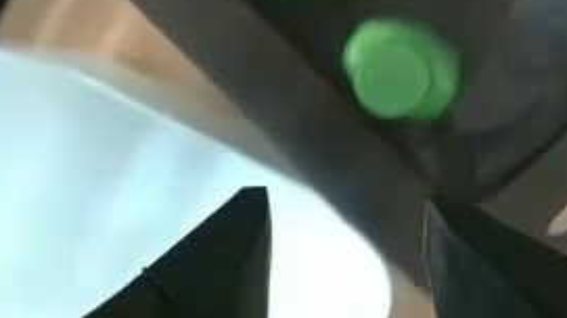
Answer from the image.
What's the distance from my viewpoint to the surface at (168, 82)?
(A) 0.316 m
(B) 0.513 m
A
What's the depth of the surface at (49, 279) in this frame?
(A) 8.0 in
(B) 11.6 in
B
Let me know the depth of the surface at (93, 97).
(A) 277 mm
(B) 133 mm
A
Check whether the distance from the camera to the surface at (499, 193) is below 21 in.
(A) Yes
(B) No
A
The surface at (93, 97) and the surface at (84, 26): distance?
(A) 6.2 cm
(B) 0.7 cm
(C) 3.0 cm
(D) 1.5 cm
A
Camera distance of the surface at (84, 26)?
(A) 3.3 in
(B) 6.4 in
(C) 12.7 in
C
